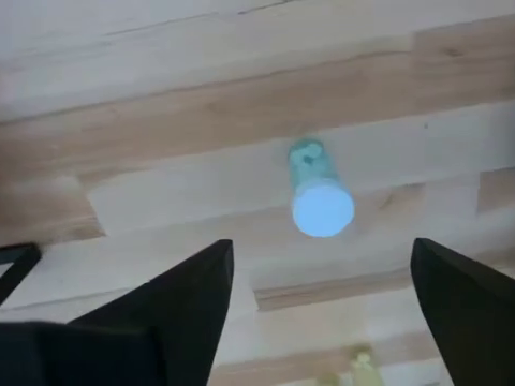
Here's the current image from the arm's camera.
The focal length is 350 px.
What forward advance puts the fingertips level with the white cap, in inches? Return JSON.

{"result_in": 1.6}

